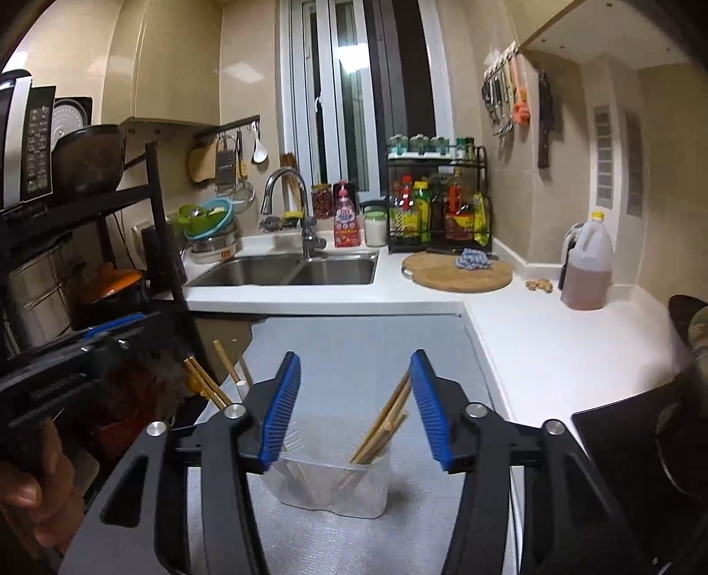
The real-world distance between pixel 210,411 and pixel 492,306 is approximately 65 cm.
In this image, the depth of pixel 291,102 is roughly 110 cm.
By my estimate, pixel 215,146 is 112 cm from the camera.
